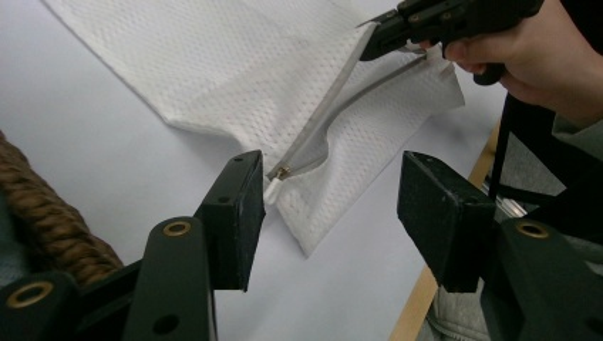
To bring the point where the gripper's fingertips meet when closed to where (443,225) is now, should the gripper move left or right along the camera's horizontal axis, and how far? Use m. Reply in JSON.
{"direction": "right", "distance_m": 0.027}

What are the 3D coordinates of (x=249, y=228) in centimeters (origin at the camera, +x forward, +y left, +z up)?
(8.8, 1.5, -1.6)

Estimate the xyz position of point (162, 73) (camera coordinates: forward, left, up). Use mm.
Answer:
(261, 118, 83)

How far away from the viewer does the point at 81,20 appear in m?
0.255

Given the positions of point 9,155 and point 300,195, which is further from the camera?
point 300,195

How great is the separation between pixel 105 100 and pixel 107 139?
35 mm

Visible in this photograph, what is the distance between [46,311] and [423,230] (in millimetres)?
88

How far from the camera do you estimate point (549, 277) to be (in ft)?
0.185

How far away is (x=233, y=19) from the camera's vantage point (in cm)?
31.2

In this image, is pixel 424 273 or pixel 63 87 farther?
pixel 424 273

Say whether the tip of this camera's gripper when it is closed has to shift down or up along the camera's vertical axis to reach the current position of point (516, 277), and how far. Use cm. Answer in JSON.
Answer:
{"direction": "down", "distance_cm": 1.9}

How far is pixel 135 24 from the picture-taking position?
0.271m

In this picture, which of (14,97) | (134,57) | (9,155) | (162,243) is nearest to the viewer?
(162,243)

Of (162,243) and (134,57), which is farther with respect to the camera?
(134,57)

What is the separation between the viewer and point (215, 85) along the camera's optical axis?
0.274 meters

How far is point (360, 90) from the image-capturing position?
335 mm

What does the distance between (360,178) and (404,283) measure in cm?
10.0

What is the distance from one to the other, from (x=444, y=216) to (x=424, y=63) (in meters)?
0.321

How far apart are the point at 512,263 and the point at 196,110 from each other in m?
0.242

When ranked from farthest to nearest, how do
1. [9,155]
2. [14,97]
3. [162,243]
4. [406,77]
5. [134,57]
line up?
1. [406,77]
2. [134,57]
3. [14,97]
4. [9,155]
5. [162,243]

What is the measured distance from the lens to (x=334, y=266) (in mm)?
249

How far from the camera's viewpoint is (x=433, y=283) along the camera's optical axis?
0.905 ft

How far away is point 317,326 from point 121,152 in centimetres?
19.3

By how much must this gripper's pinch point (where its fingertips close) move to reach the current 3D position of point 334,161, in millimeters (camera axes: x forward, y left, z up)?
(176, -21, 11)

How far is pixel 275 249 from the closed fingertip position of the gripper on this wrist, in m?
0.142

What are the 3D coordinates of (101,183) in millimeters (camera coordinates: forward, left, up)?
(213, 139, -9)

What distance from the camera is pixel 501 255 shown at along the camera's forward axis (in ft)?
0.220
